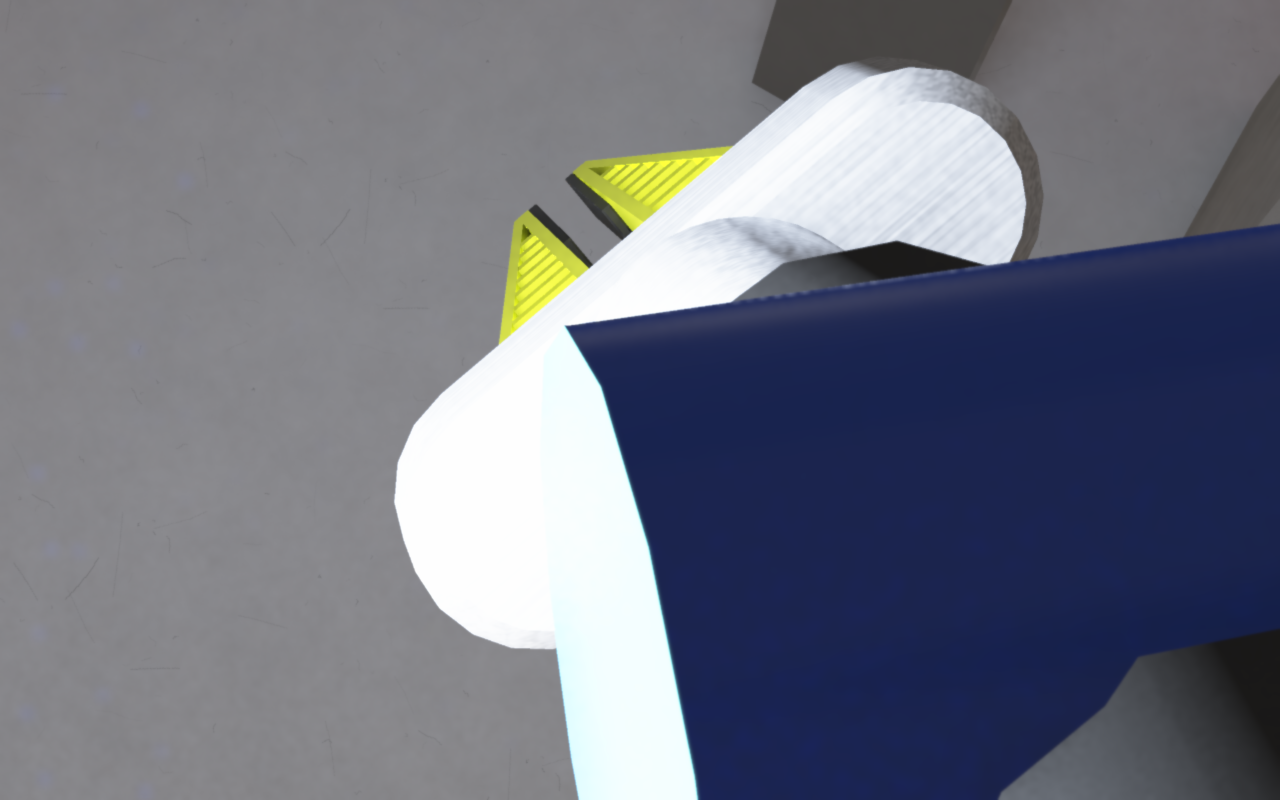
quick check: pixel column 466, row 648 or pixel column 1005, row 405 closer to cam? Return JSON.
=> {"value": "pixel column 1005, row 405"}
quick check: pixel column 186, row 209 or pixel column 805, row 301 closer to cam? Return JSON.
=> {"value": "pixel column 805, row 301"}
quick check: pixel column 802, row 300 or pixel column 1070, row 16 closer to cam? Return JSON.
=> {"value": "pixel column 802, row 300"}
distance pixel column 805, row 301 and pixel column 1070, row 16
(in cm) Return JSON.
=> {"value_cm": 187.6}
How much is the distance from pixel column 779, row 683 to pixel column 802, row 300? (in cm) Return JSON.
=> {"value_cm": 4.9}
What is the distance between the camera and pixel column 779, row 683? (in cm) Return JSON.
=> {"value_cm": 19.6}
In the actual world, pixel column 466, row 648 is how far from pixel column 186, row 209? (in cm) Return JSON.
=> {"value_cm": 42.2}
